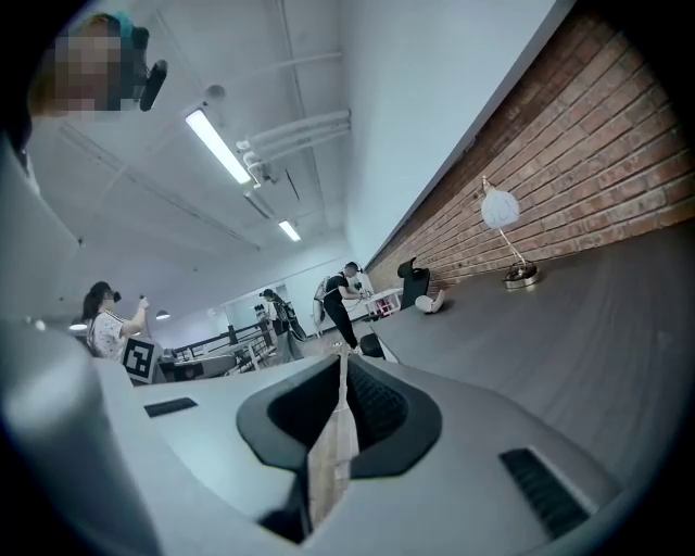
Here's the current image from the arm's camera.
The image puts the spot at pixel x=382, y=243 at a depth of 2.33 m.
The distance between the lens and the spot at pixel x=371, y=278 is 4.74 m.
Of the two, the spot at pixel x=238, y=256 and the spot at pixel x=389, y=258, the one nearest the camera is the spot at pixel x=389, y=258.
